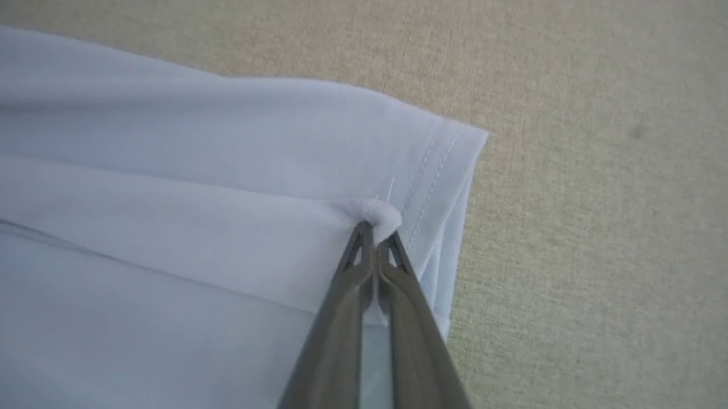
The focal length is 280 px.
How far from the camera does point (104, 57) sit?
12.4 cm

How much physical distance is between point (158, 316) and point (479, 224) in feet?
0.453

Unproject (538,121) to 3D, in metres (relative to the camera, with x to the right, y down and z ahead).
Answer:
(0.085, -0.040, 0.137)

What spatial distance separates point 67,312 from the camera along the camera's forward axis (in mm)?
107

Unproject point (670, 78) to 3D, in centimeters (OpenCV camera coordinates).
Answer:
(17.9, -7.3, 15.4)

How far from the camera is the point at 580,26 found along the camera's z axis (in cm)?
15.6

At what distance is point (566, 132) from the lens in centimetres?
13.7

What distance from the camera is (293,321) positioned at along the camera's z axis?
0.357 feet

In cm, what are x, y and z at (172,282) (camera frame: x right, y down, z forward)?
(-7.7, 3.2, 11.1)

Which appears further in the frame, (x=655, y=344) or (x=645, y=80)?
(x=645, y=80)

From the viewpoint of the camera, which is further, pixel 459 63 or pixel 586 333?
pixel 459 63

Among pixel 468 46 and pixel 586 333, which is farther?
pixel 468 46

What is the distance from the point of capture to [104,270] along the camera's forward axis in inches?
4.36

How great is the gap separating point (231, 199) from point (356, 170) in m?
0.053

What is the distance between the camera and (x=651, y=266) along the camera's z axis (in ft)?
0.415

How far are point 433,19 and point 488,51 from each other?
3.3 centimetres

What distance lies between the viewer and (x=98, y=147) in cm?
11.9

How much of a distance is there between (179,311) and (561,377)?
159 millimetres

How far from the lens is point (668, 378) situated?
11.8cm

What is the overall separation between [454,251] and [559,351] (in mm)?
62
